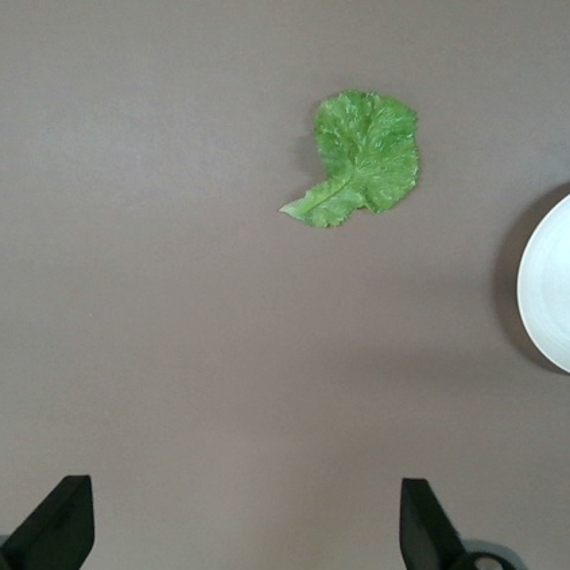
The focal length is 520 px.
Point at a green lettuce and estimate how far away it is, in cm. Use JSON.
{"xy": [363, 130], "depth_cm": 55.9}
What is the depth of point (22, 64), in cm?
57.0
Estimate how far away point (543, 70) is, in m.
0.541
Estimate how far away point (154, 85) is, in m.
0.567
